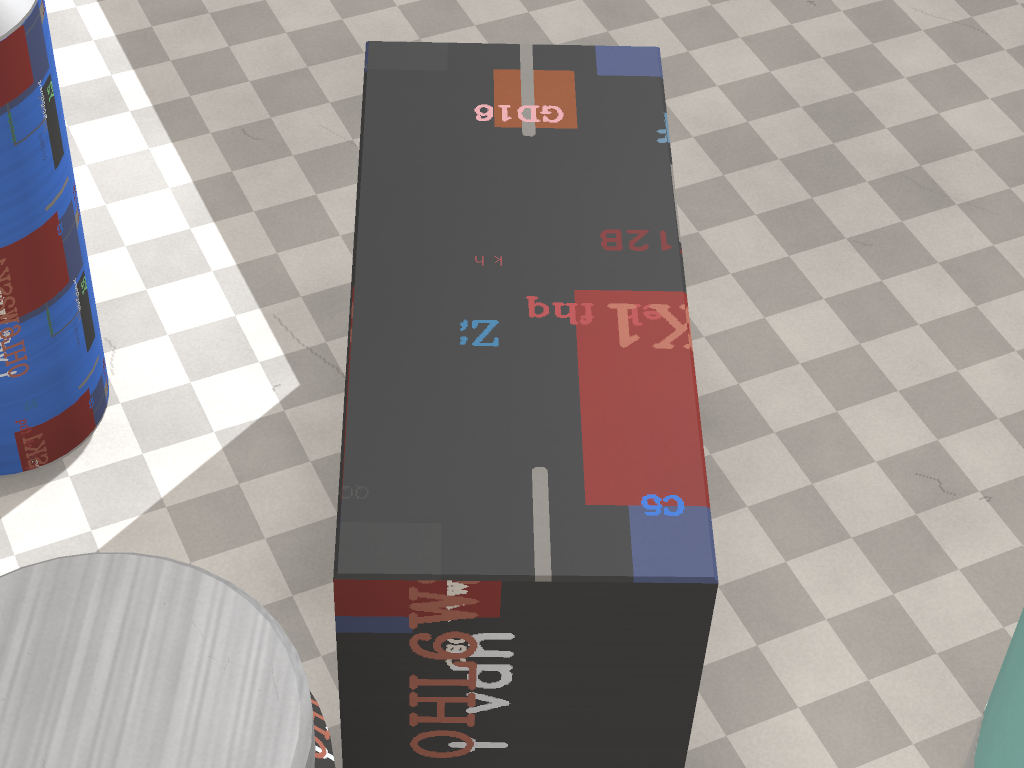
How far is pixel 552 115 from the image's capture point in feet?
1.438

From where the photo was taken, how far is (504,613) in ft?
1.166

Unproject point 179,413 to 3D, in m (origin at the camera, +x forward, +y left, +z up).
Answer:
(0.500, 0.086, -0.008)

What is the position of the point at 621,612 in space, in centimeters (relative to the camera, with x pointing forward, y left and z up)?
(35.6, -2.0, -4.2)

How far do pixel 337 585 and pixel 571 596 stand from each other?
4.2 centimetres

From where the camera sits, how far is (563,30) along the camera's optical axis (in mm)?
619

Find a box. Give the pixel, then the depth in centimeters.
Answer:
(519, 419), 37.4 centimeters

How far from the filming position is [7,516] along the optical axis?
1.558ft

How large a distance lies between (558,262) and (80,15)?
27.2 centimetres

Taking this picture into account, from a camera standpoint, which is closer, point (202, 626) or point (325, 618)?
point (202, 626)

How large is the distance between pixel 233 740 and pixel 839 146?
0.330 m

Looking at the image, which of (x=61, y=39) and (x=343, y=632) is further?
(x=61, y=39)

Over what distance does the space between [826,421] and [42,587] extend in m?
0.237

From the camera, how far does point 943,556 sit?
47.7 centimetres

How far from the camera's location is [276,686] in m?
0.324

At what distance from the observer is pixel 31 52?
0.406 metres

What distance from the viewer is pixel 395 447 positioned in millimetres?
368

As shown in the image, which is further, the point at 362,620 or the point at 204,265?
the point at 204,265
